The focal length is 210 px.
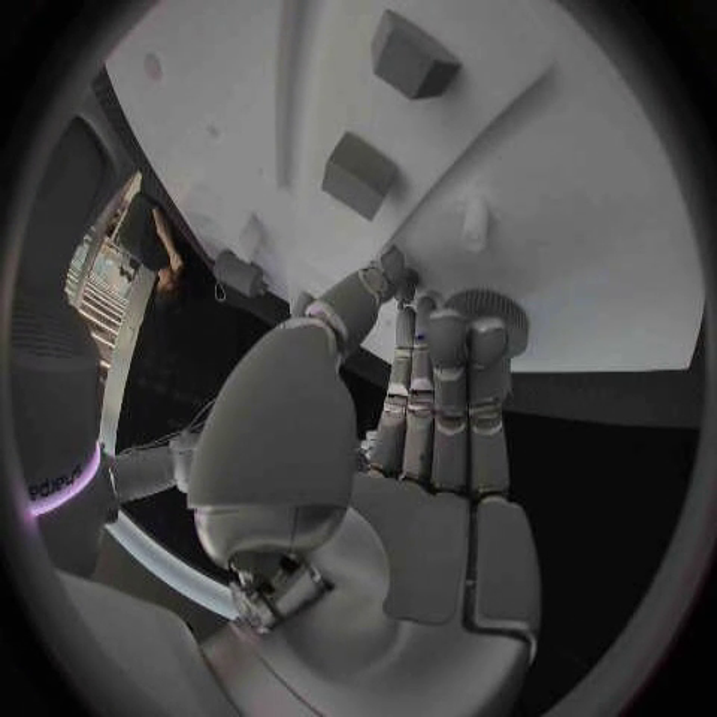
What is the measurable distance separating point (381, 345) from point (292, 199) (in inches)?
7.77

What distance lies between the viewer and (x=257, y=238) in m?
0.156

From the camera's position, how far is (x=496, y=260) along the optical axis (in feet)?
0.268

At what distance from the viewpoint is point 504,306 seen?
0.096 meters

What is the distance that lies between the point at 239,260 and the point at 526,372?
32.2 centimetres

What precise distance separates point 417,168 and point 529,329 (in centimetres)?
11.0

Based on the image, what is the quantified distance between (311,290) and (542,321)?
190 mm

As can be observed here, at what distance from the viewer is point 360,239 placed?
0.354 feet

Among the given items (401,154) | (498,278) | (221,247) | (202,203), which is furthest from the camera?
(221,247)

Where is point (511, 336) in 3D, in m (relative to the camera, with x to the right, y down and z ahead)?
(0.089, -0.010, 0.101)

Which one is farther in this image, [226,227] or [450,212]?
[226,227]

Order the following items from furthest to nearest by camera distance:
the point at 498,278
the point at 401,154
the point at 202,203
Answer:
the point at 202,203 > the point at 498,278 > the point at 401,154

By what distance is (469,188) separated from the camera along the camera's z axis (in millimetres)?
61

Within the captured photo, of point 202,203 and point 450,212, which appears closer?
point 450,212

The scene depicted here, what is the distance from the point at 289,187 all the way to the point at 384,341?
18.2cm

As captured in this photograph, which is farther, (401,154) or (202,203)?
(202,203)

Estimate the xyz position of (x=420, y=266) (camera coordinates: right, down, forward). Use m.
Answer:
(0.035, -0.044, 0.114)

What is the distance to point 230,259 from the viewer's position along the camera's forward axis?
201 mm

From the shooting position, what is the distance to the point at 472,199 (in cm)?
6.4

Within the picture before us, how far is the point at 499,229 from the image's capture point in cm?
6.8

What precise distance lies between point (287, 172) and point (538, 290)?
14.2 cm

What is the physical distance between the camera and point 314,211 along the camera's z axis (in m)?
0.101

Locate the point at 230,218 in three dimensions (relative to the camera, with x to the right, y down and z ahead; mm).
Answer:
(-112, -96, 137)
